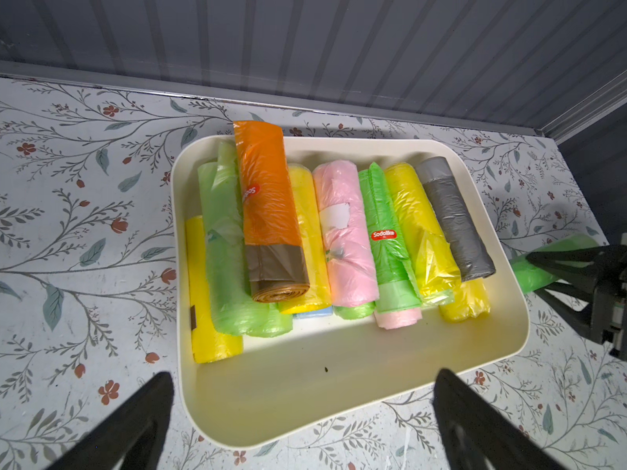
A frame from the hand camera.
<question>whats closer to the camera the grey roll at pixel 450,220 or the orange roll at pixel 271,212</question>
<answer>The orange roll is the nearer one.</answer>
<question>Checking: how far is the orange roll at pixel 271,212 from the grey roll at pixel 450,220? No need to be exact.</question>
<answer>I get 9 inches.</answer>
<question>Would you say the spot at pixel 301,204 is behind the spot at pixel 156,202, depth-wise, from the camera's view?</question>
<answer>Nope</answer>
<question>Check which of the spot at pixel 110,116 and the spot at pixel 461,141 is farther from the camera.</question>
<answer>The spot at pixel 461,141, by depth.</answer>
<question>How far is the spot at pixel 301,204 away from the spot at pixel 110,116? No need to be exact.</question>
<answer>About 11 inches apart.</answer>
